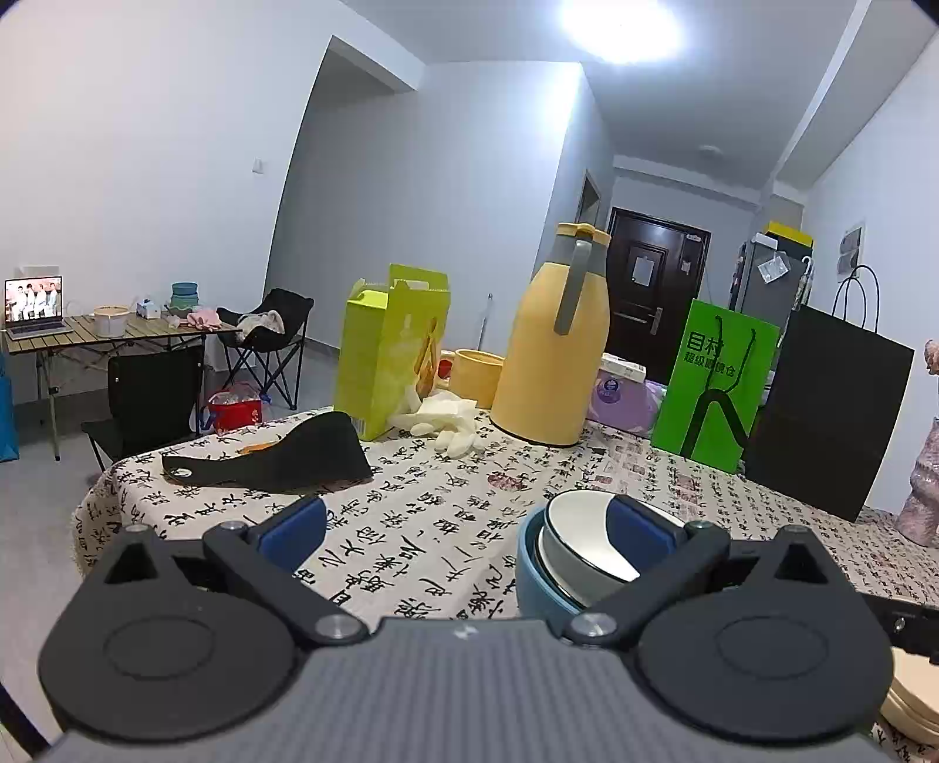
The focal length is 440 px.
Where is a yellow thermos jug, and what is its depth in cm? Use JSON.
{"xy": [562, 318], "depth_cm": 57.5}
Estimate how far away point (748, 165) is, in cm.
327.5
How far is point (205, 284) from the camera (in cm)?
226.9
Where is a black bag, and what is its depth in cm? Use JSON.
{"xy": [816, 446], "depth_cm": 60.5}
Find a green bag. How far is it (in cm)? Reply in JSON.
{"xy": [725, 356], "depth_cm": 68.8}
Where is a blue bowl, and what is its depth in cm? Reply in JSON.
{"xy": [539, 600], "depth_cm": 21.7}
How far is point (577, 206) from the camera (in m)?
3.637
